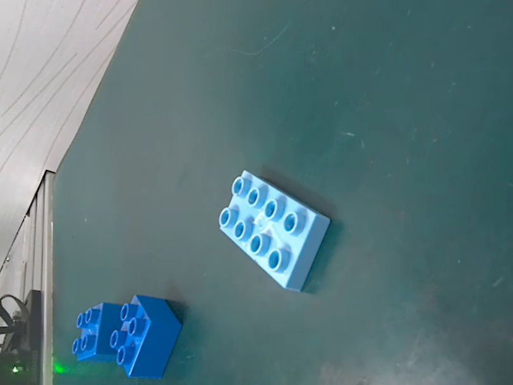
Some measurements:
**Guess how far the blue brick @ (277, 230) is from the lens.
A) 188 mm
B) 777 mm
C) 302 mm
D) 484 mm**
A

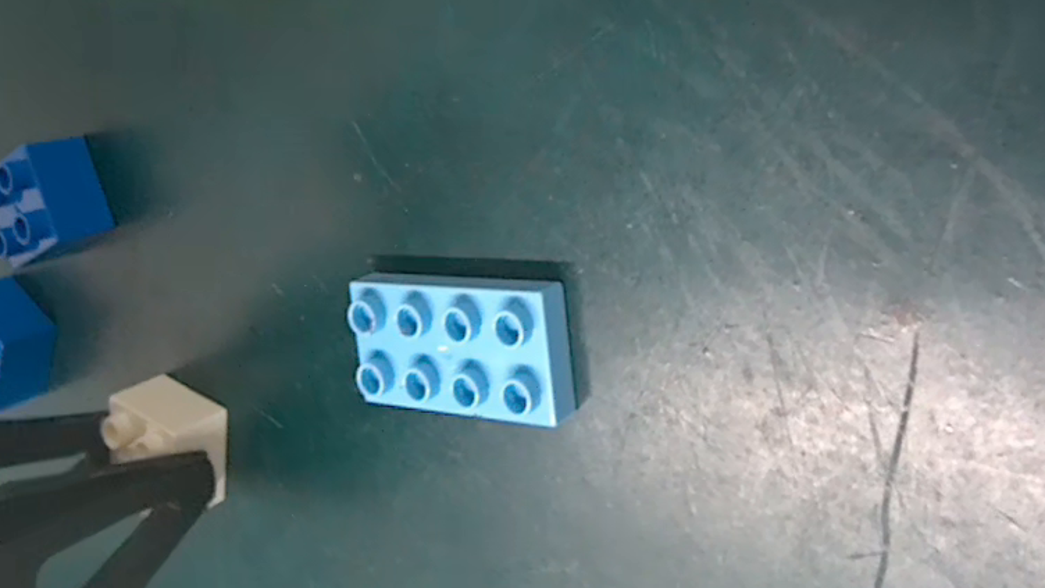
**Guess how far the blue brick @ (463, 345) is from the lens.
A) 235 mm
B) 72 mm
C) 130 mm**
A

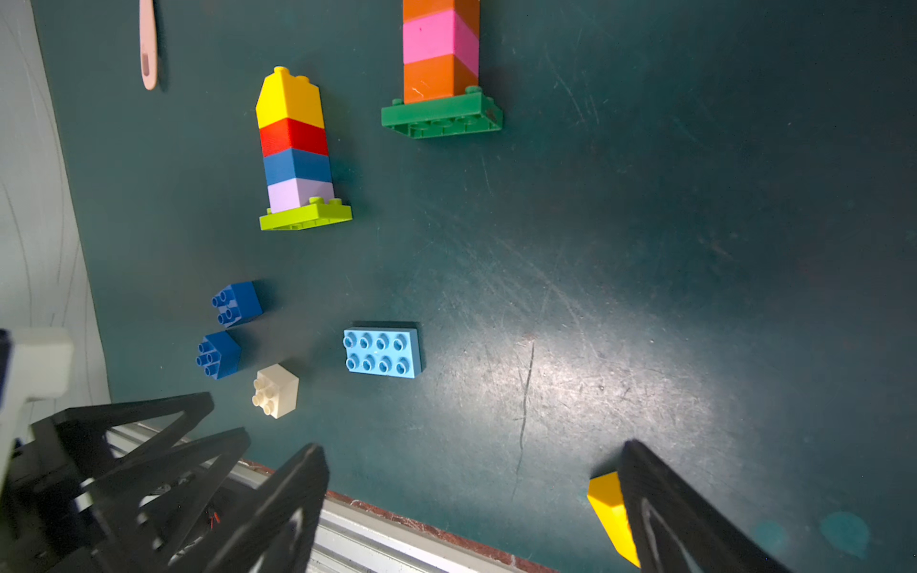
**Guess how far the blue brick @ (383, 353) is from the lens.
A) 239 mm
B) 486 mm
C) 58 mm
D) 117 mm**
A

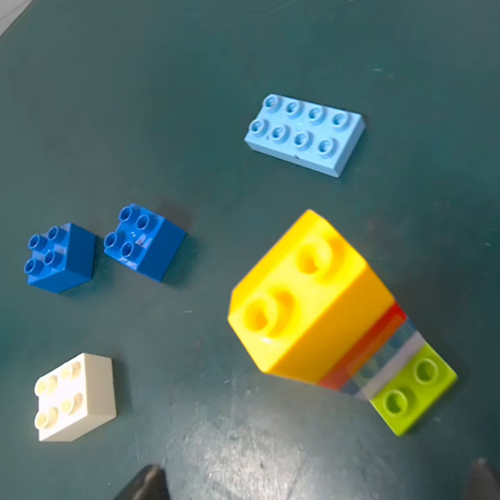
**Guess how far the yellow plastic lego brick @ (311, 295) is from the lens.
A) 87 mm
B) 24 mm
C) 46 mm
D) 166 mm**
A

